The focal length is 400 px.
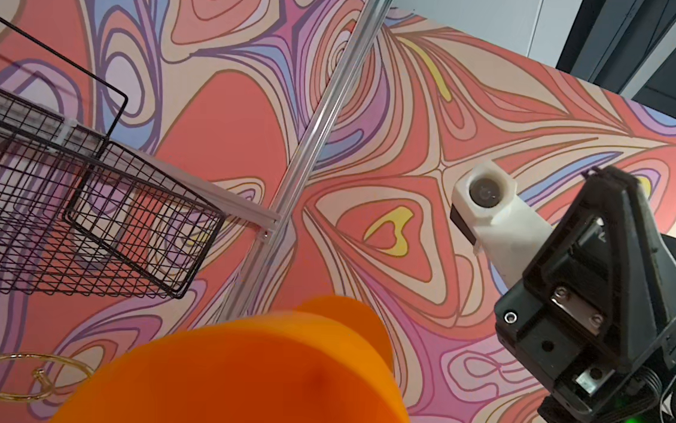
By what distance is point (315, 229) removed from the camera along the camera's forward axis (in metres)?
0.850

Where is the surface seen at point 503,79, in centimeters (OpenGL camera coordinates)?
(32.6, 24.0, -76.2)

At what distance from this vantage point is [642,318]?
15.1 cm

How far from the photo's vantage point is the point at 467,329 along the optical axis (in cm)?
71.7

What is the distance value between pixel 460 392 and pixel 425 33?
670mm

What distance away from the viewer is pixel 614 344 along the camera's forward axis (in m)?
0.162

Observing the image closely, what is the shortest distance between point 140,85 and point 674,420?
1.993 feet

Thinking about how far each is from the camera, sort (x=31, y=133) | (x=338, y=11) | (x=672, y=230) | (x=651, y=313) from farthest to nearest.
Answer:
1. (x=338, y=11)
2. (x=672, y=230)
3. (x=31, y=133)
4. (x=651, y=313)

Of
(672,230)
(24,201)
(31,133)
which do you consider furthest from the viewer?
(672,230)

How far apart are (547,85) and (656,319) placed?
68.4 cm

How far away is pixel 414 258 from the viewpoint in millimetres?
772

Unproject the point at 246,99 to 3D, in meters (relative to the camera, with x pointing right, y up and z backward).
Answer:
(-0.132, 0.159, -0.689)

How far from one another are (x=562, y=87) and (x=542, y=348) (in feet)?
2.243

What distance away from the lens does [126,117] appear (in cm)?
53.8

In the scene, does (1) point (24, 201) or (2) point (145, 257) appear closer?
(1) point (24, 201)

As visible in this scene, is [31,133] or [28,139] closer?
[31,133]

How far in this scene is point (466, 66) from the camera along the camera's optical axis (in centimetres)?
79.3

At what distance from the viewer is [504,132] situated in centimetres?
74.4

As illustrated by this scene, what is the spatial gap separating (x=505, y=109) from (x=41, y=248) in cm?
72.1

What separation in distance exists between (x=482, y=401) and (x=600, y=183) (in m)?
0.664

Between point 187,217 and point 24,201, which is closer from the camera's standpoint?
point 24,201

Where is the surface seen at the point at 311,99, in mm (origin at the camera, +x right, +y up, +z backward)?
(-40, 199, -833)

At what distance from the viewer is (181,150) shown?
61.7 cm
